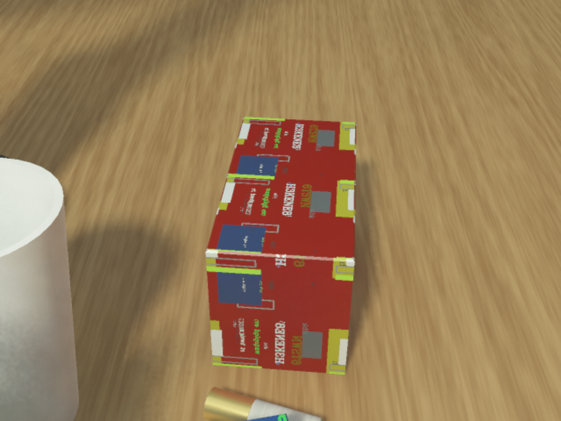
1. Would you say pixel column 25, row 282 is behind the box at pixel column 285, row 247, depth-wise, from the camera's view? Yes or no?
no
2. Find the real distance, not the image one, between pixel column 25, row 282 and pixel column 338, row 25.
51.3 cm
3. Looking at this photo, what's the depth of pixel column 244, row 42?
66.8 cm
